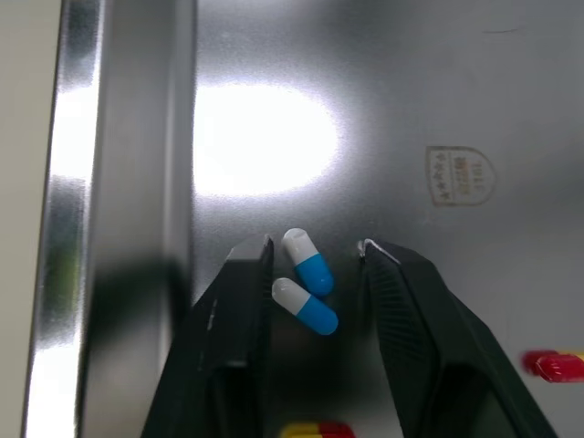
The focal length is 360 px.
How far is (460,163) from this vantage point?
0.379 ft

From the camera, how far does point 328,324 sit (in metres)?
0.10

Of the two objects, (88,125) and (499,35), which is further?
(499,35)

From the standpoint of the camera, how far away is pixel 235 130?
109 mm

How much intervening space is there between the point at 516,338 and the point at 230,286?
0.298 ft

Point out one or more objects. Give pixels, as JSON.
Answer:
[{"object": "red-yellow capsule", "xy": [314, 429]}]

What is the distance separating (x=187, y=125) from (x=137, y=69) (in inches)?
0.78

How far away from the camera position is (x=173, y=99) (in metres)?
0.11

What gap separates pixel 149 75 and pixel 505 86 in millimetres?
116

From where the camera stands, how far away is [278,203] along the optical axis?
10.7 centimetres

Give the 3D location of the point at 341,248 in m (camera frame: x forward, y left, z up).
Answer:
(0.107, -0.014, -0.008)

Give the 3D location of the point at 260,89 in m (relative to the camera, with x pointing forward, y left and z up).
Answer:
(0.112, 0.010, 0.042)

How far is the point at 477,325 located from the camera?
6.4 cm

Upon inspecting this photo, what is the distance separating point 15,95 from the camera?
108 millimetres

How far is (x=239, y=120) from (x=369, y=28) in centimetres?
5.5

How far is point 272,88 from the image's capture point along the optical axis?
0.11m

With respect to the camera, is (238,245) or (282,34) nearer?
(238,245)
